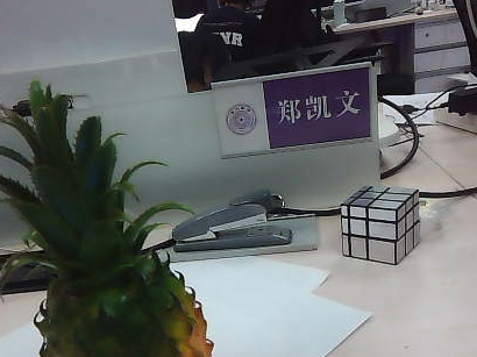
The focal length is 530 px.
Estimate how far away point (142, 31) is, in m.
0.721
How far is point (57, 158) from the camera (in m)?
0.261
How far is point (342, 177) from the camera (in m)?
0.647
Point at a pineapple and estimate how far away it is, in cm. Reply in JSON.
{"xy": [125, 343], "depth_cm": 27.3}
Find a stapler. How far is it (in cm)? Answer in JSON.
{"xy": [234, 222], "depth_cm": 58.8}
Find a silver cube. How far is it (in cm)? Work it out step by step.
Position in the image: (379, 222)
Edge pixels: (341, 222), (420, 227)
Apparent size = √((420 - 341)² + (227 - 222)²) = 79 px
Actual size ≈ 7.8 cm
Depth = focal length × actual size / apparent size = 530 × 7.8 / 79 = 52.3 cm
